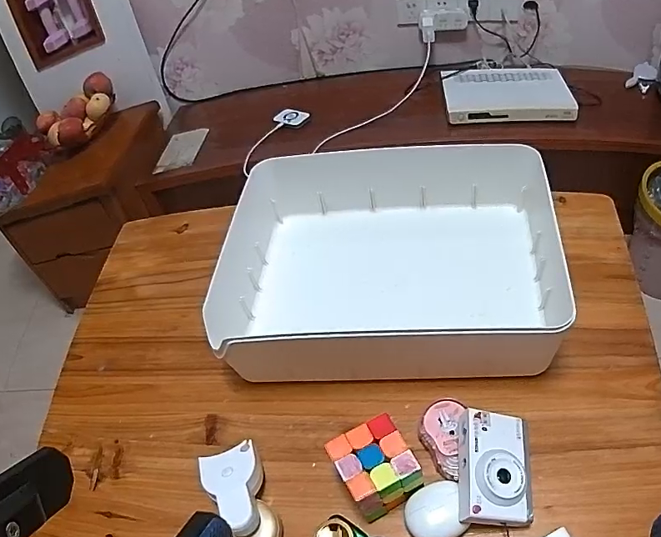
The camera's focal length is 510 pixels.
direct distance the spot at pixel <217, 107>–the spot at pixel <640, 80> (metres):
1.182
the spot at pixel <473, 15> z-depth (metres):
1.215
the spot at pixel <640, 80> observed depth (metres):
1.165
